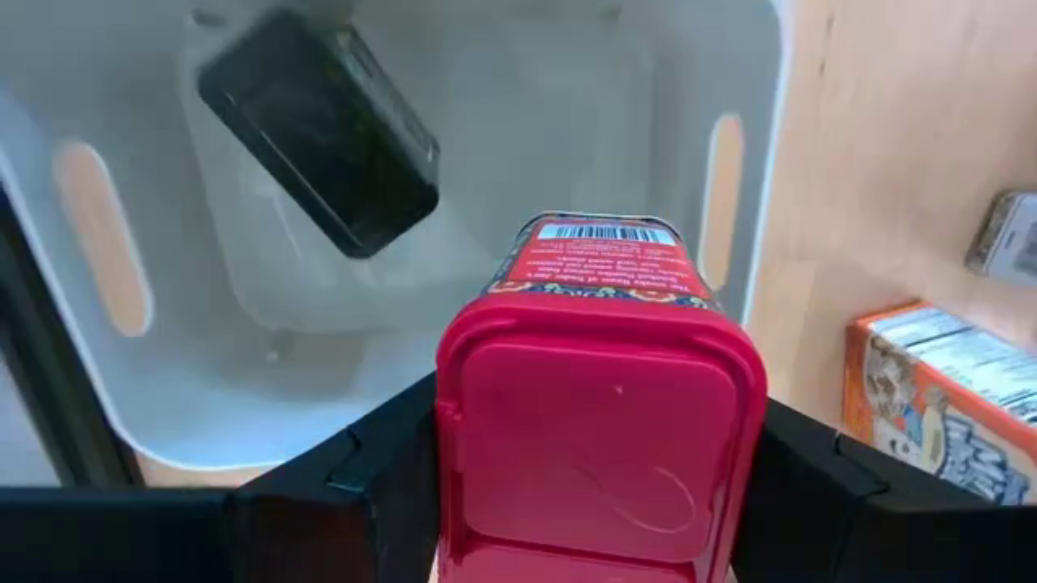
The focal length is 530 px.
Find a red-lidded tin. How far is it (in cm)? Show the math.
Position in the image: (603, 395)
Endpoints: (438, 398), (765, 398)
Size in the image = 765 - 438 = 327 px
True size: about 4.6 cm
Distance = focal length * true size / size in the image = 530 * 4.6 / 327 = 7.5 cm
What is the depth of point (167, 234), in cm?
18.3
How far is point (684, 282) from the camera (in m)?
0.086
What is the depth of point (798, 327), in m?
0.269
